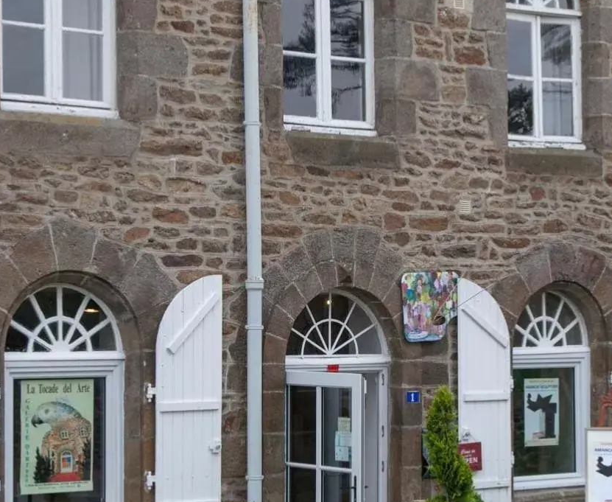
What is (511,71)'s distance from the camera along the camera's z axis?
48.5 ft

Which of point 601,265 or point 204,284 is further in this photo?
point 601,265

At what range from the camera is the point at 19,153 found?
38.8 ft

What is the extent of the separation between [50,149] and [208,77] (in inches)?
57.6

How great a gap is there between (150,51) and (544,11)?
4.22 metres

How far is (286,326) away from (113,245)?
161 cm

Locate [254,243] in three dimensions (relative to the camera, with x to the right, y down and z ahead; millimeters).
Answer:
(-402, -57, 12710)

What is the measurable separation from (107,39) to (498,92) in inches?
145

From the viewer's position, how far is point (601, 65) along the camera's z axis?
1494cm

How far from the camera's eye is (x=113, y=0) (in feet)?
41.2

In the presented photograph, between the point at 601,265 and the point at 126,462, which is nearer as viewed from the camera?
the point at 126,462

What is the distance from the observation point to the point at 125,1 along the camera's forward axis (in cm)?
1243

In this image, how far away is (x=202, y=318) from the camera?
1245cm

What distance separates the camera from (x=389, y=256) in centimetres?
1353

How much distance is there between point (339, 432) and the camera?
13.0 metres

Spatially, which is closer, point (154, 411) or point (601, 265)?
point (154, 411)

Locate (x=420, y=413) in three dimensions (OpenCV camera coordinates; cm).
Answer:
(97, 137, 1365)

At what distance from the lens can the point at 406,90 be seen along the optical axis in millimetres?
13739

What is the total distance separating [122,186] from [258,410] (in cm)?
202

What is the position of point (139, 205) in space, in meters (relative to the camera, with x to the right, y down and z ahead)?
(-1.26, -0.35, 12.34)

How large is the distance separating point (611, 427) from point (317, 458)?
244 cm
